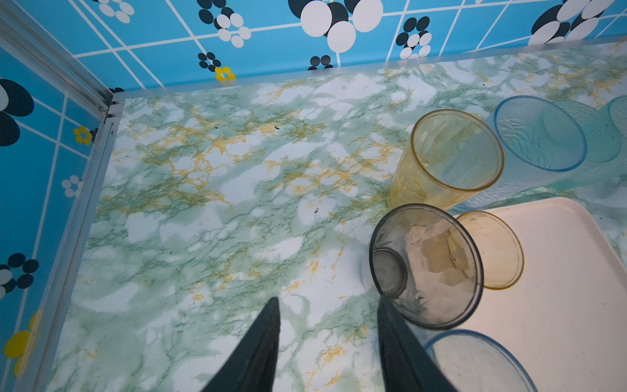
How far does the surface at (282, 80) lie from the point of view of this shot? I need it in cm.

The range from the camera to the surface at (282, 80) is 42.5 cm.

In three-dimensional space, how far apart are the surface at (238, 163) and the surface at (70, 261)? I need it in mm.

distance from the surface at (238, 163) to the surface at (70, 261) is roughly 250 mm

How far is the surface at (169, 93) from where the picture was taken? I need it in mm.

From the viewpoint of this photo, the surface at (169, 93) is 426 mm away.

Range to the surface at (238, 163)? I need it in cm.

In camera coordinates, the surface at (238, 163) has a depth of 35.2 cm.

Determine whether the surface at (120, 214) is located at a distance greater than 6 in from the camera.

Yes.

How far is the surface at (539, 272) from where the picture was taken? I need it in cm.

The z-distance from the camera to the surface at (539, 272) is 28.7 cm.

